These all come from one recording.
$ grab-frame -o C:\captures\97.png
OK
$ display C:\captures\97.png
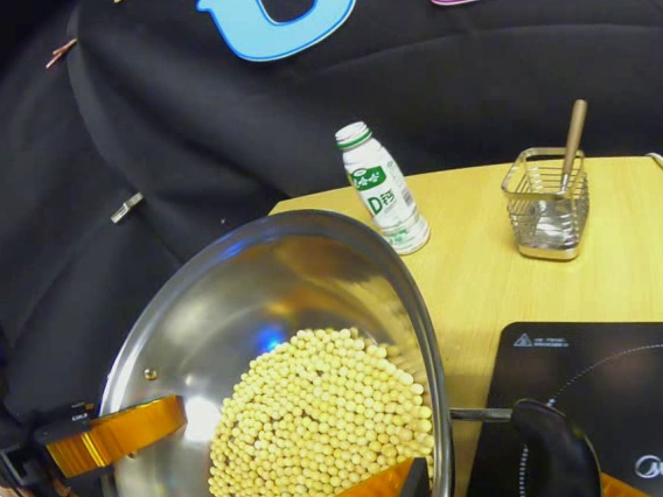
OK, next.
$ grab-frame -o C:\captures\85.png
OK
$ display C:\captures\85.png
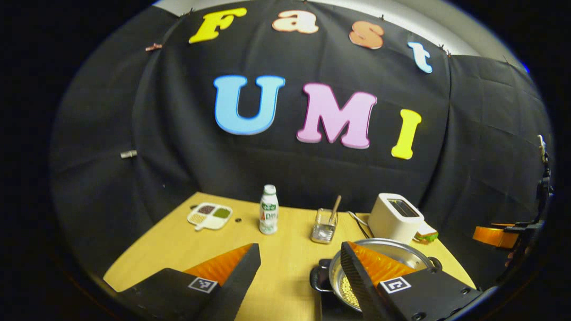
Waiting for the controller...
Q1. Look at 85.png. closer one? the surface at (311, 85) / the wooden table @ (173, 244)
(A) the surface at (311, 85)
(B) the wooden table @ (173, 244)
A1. (B) the wooden table @ (173, 244)

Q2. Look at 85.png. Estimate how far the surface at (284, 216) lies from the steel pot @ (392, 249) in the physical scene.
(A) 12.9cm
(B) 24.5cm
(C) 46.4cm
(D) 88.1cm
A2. (C) 46.4cm

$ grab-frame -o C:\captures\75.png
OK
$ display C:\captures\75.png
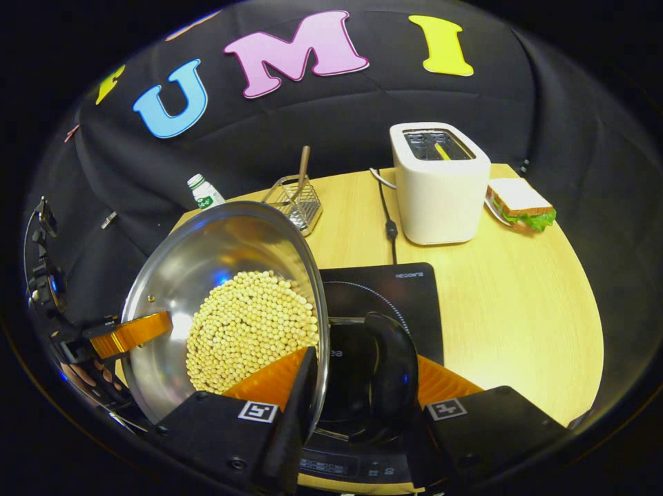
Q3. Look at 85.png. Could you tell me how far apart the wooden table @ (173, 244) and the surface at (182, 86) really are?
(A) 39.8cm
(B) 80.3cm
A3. (B) 80.3cm

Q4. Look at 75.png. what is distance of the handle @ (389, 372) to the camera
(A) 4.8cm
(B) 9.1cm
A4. (B) 9.1cm

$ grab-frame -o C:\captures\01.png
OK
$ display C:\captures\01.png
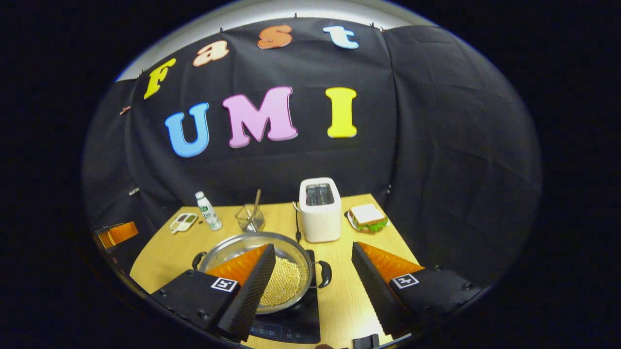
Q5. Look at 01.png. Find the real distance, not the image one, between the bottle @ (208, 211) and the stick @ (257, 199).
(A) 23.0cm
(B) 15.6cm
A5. (A) 23.0cm

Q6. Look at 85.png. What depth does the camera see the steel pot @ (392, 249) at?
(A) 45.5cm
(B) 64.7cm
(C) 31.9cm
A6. (C) 31.9cm

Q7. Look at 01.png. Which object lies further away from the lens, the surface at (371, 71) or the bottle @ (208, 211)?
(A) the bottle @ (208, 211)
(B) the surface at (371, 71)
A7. (B) the surface at (371, 71)

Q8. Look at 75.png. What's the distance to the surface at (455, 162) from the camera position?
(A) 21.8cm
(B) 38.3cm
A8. (A) 21.8cm

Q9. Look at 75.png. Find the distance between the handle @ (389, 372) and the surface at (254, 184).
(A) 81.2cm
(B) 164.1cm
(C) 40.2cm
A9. (A) 81.2cm

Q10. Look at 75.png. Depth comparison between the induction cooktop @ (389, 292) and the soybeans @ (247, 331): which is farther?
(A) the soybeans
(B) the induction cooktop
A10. (B) the induction cooktop

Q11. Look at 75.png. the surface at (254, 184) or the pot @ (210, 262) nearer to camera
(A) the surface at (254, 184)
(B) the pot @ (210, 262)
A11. (B) the pot @ (210, 262)

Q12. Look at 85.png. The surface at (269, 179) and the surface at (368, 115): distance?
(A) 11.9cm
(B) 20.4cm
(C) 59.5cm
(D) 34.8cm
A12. (C) 59.5cm

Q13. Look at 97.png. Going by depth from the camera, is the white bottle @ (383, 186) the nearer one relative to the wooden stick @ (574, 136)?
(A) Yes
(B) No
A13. (B) No

